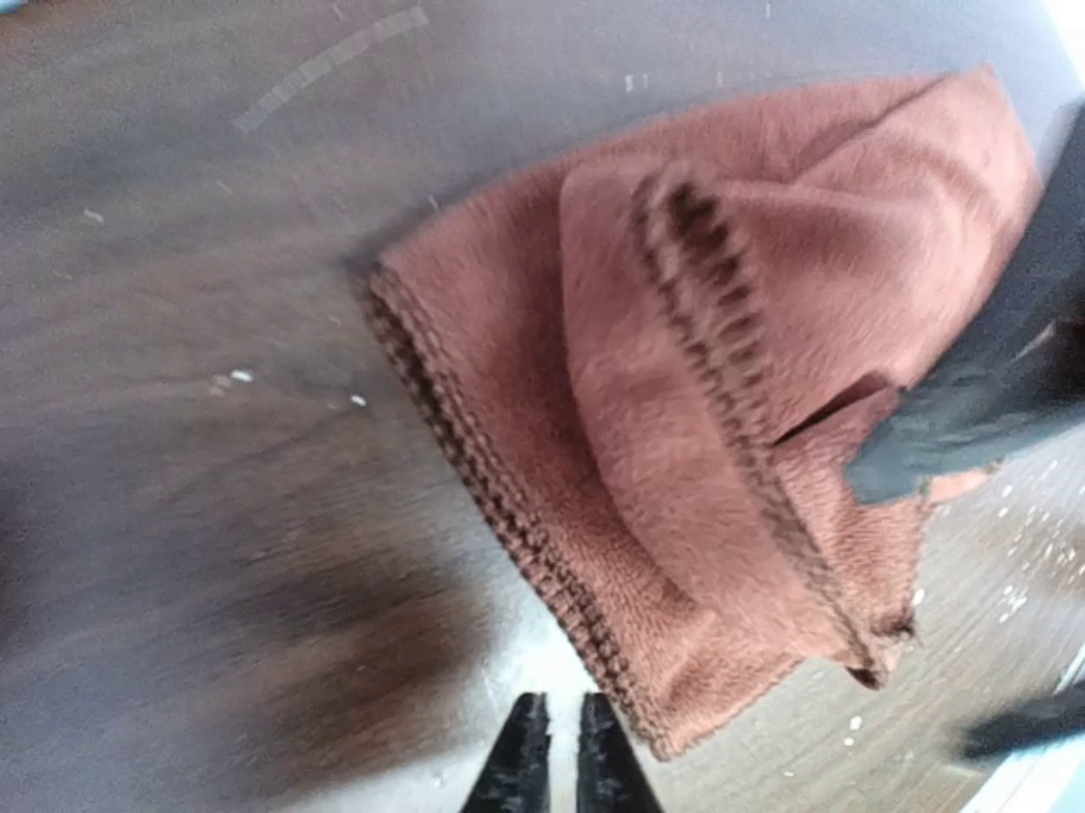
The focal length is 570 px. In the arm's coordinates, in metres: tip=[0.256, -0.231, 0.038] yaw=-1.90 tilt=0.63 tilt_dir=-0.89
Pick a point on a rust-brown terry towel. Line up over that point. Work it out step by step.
Rust-brown terry towel: at (650, 339)
Where the gripper would land: (518, 672)
Error right in the picture ≈ 0.011 m
Error up in the picture ≈ 0.067 m
Picture right, in the arm's axes = (cos(yaw), sin(yaw)) = (cos(-1.90), sin(-1.90)) = (-0.323, -0.946)
Picture up, in the arm's axes = (-sin(yaw), cos(yaw)) = (0.946, -0.323)
Move = error right × picture right + error up × picture up = 0.011 × (-0.323, -0.946) + 0.067 × (0.946, -0.323) = (0.060, -0.032) m
New position = tip + move = (0.256, -0.231) + (0.060, -0.032) = (0.316, -0.263) m
Length of the move = √(0.060² + (-0.032)²) = 0.068 m
Already lined up (within 0.02 m)? 0.068 ≥ 0.02, so no
